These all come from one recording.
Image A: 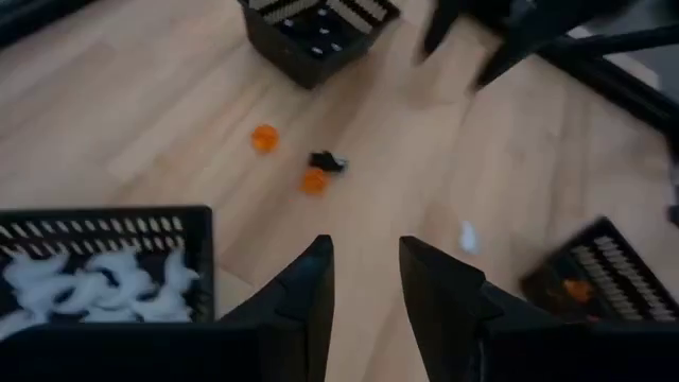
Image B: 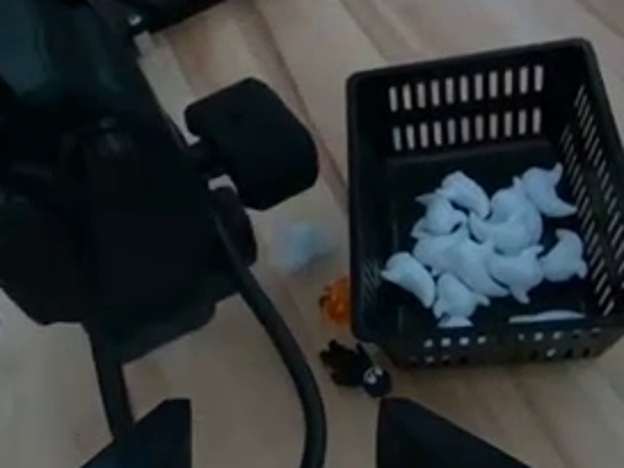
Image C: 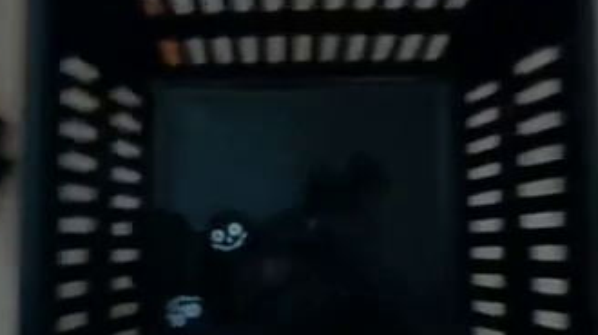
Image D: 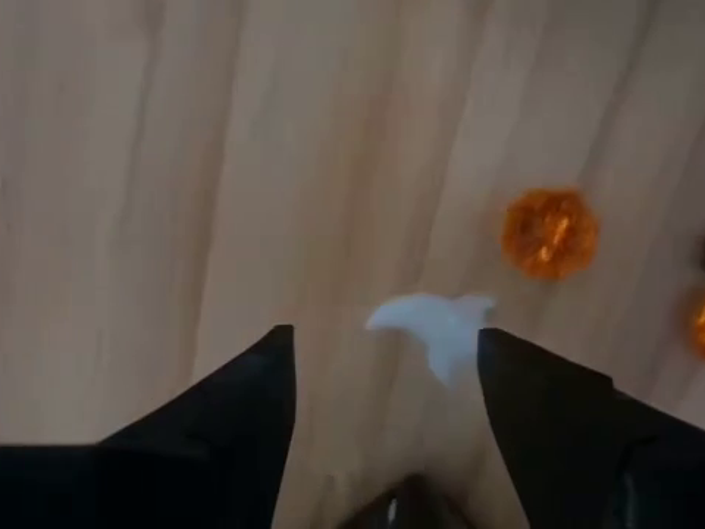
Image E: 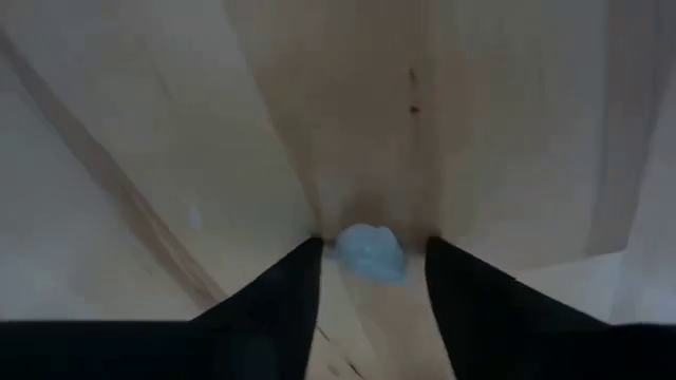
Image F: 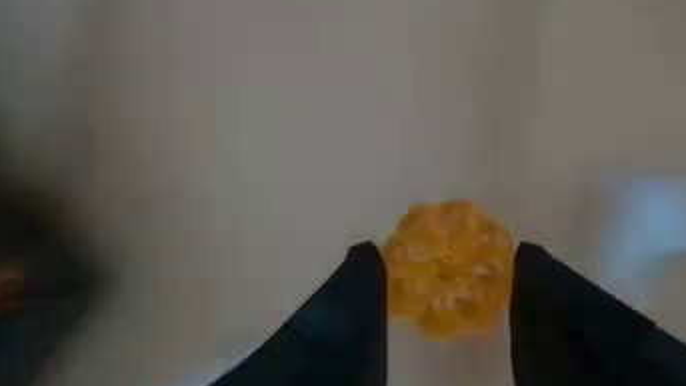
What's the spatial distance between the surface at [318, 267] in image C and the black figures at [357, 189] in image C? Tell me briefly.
0.025 m
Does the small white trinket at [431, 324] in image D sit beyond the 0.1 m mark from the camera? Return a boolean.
True
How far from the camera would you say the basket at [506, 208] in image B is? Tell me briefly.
Estimated at 0.372 m.
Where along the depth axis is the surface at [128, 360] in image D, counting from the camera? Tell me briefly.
Approximately 0.135 m.
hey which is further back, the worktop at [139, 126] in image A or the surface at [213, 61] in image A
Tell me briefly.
That would be the surface at [213, 61] in image A.
